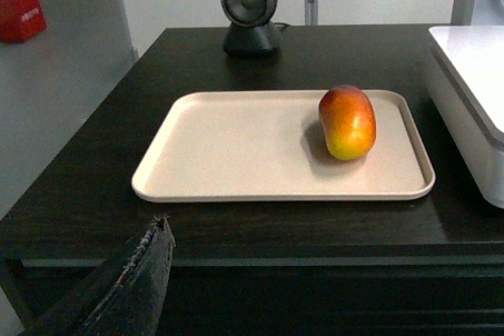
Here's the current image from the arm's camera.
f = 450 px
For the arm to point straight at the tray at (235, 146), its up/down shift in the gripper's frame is 21 cm down.
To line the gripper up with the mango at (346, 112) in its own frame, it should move 3 cm right and 15 cm down.
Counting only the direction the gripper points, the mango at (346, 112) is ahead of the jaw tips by 34 cm.
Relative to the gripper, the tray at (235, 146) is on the left.
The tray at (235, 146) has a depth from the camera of 51 cm.
